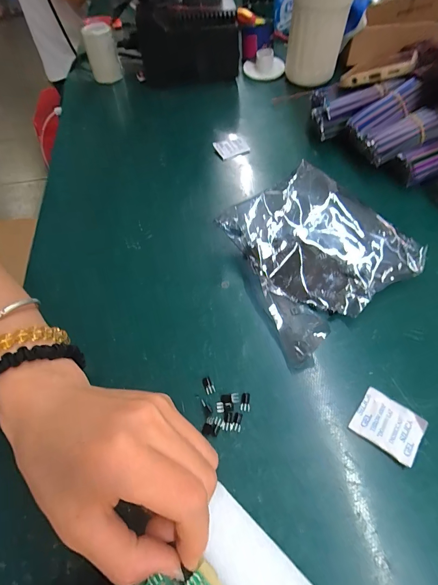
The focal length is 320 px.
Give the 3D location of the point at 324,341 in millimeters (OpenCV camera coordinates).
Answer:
(82, 39, 250)

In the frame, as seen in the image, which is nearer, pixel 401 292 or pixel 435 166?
pixel 401 292

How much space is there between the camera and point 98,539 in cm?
14.2

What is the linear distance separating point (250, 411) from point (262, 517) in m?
0.061

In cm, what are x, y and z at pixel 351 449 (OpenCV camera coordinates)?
(8.7, 10.2, 20.9)

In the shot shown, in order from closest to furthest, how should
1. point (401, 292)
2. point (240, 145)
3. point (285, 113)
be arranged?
point (401, 292) < point (240, 145) < point (285, 113)

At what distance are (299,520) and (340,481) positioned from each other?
0.034m

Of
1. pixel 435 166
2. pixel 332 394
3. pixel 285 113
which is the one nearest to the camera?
pixel 332 394

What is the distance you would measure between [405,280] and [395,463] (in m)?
0.148

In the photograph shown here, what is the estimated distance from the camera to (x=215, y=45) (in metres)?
0.469

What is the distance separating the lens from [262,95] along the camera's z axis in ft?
1.611

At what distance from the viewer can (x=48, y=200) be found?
0.353 metres

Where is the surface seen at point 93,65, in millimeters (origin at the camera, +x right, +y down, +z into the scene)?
(-197, -355, 502)

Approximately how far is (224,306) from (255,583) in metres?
0.177

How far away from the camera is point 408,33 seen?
48.8cm

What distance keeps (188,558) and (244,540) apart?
0.039 metres

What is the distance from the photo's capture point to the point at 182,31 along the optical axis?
1.445 feet

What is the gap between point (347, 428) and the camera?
0.710 ft

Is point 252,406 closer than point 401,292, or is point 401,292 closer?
point 252,406

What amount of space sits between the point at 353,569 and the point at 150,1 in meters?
0.635

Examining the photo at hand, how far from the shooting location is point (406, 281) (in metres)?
0.278

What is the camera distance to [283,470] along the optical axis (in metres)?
0.201
